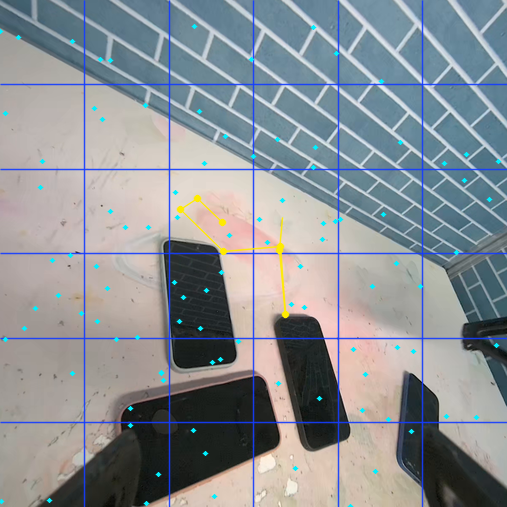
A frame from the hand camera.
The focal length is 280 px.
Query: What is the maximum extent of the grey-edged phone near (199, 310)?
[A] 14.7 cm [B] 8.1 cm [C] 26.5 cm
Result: [A] 14.7 cm
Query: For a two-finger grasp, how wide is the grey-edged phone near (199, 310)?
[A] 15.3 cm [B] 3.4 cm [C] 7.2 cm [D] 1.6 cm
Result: [C] 7.2 cm
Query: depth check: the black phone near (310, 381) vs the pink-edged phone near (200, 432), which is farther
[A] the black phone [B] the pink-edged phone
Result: [A] the black phone
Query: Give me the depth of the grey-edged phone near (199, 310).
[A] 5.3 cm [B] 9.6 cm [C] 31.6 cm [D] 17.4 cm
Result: [C] 31.6 cm
